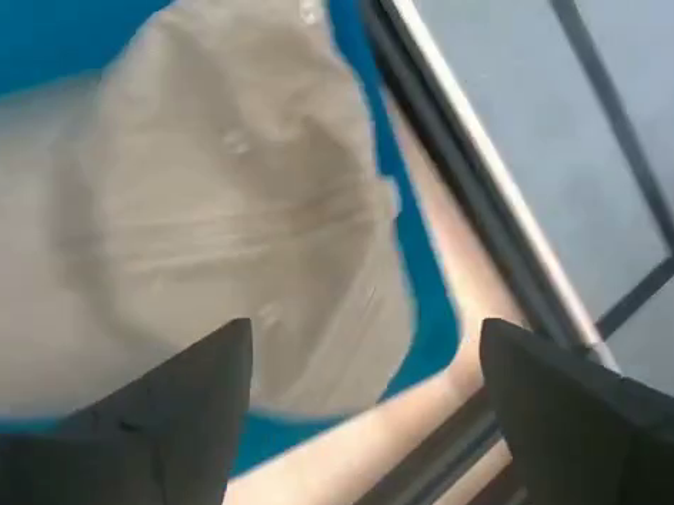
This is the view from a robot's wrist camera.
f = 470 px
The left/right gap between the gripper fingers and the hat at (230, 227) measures 46 millimeters left.
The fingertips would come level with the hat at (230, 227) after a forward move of 71 millimeters.
